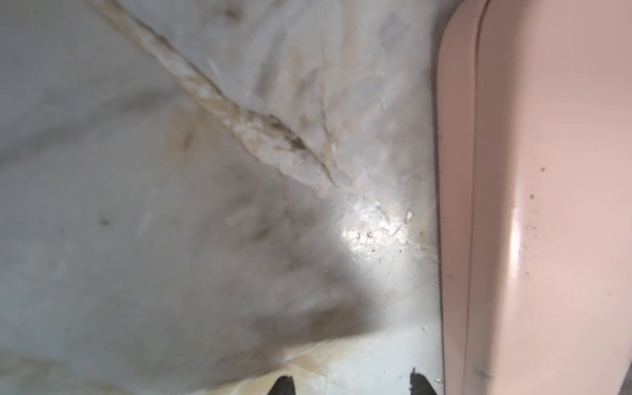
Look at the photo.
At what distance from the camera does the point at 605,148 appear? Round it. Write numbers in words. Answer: Six centimetres
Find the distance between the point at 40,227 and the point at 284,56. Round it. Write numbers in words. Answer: Six centimetres
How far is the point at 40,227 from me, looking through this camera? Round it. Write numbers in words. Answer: Seven centimetres
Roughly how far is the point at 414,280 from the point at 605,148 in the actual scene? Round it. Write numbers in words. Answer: Six centimetres
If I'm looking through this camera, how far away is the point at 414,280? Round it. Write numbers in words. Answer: Ten centimetres
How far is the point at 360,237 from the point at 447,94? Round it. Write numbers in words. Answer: Four centimetres
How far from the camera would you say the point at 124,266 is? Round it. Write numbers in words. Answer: Eight centimetres
